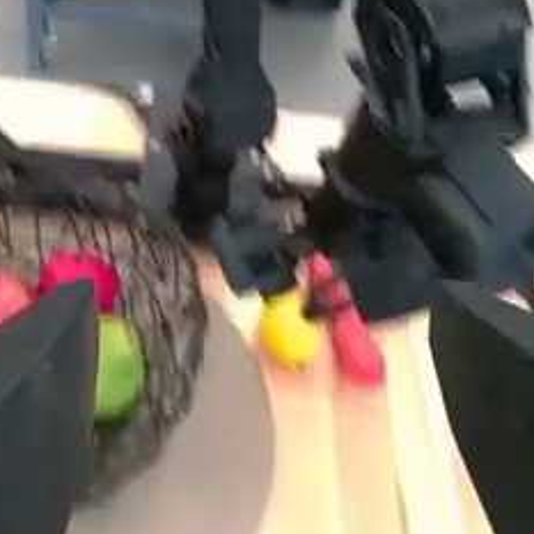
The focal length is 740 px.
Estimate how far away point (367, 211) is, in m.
0.424
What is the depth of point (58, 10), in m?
2.008
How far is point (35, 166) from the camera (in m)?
0.692
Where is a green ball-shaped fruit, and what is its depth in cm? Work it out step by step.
Pixel: (122, 358)
Edges: (118, 417), (123, 318)
Span in pixels = sqrt((123 - 118)^2 + (417 - 318)^2) = 99 px
Actual span ≈ 7.8 cm
Depth = focal length * actual span / span in pixels = 740 * 7.8 / 99 = 58.3 cm
